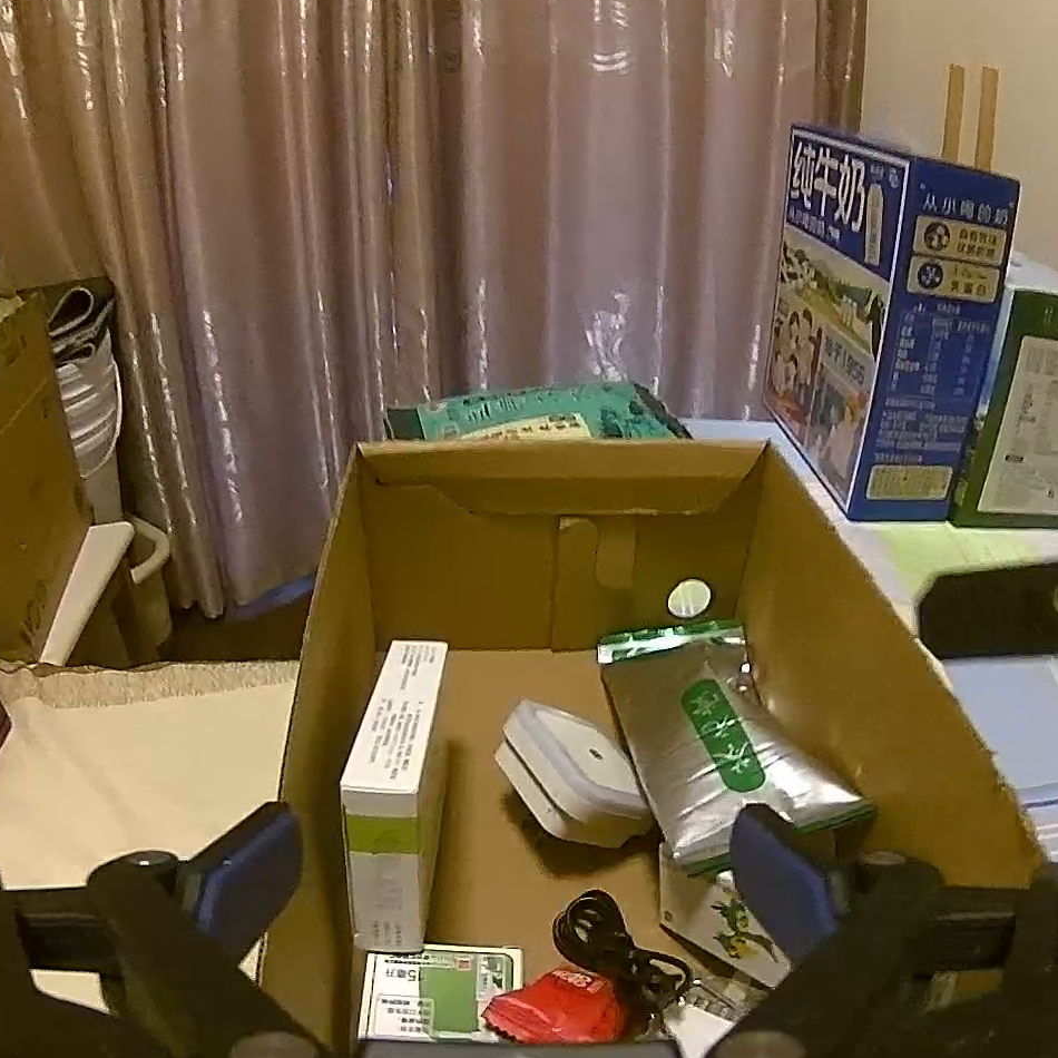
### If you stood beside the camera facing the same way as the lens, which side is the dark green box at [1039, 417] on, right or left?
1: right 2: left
1

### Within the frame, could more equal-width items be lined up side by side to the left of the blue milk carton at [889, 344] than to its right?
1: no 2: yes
2

